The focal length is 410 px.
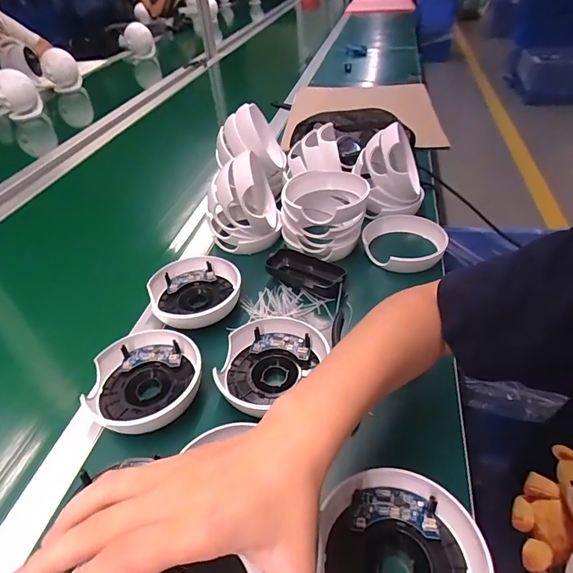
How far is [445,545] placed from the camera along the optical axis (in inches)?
11.93

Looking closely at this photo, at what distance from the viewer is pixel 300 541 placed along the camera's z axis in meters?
0.195

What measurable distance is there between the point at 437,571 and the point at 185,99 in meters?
1.486

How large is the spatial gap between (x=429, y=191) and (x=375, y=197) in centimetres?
15.9

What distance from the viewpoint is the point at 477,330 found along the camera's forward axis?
1.016 feet

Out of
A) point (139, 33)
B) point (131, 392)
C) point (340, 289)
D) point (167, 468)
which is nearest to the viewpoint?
point (167, 468)

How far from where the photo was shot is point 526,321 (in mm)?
284

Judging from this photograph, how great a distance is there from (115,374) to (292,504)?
0.308m

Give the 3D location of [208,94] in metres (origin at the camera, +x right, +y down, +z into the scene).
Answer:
(-0.321, -0.789, 1.691)

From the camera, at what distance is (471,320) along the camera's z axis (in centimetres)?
31.0

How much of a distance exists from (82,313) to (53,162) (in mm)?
369

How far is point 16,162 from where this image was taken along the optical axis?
136.0 centimetres

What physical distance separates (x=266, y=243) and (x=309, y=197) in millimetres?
109

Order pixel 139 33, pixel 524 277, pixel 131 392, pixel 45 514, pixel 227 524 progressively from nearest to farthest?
1. pixel 227 524
2. pixel 524 277
3. pixel 45 514
4. pixel 131 392
5. pixel 139 33

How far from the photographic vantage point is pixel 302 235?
1.904 feet

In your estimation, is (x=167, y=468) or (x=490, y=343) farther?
(x=490, y=343)

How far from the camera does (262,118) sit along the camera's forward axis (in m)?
0.704

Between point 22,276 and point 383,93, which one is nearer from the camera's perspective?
point 22,276

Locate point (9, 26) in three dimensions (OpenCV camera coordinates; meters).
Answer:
(-1.253, -1.176, 1.863)

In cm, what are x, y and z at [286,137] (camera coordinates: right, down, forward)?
(0.1, -44.5, 122.7)

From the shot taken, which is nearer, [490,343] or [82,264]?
[490,343]

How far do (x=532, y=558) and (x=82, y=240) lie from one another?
0.997 m

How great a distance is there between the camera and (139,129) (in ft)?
3.789
